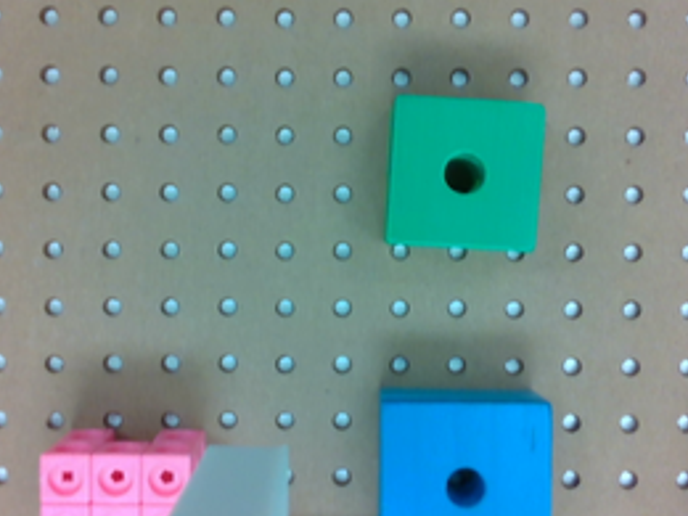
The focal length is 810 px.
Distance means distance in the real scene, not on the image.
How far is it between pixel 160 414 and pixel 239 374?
0.039 meters

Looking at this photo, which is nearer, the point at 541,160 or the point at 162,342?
the point at 541,160

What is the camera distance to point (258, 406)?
1.177 ft

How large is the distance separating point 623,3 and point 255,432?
0.806ft

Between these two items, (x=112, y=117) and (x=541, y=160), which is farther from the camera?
(x=112, y=117)

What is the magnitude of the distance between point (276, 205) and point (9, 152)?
0.388ft

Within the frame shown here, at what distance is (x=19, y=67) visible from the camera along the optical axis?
0.351m

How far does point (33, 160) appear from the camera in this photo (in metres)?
0.353

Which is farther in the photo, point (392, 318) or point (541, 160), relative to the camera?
point (392, 318)

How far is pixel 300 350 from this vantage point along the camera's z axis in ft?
1.174

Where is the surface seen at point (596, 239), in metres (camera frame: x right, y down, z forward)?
(0.110, -0.008, 0.359)

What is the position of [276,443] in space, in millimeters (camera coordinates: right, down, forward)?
(-30, 82, 360)

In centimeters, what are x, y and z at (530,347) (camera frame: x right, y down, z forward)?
(8.2, 4.0, 36.0)

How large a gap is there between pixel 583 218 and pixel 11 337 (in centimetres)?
25.6

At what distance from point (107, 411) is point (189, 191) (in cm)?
10.4

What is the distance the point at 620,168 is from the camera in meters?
0.358

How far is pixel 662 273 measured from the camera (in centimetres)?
36.0

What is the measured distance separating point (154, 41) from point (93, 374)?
0.486ft

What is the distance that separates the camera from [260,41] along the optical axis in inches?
13.88

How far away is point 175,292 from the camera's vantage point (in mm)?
356

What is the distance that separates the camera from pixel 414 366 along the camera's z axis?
359 millimetres
